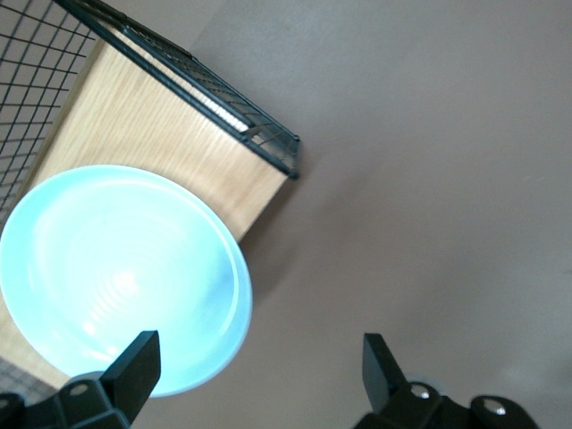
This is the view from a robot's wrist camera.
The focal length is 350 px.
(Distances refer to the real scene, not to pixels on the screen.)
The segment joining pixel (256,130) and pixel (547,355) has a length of fifty centimetres.
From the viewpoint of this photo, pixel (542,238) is forty-one centimetres away.
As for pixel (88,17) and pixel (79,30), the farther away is pixel (79,30).
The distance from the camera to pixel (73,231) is twenty-five centimetres.
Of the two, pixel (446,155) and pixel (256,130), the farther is pixel (446,155).
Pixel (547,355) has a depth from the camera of forty-five centimetres.
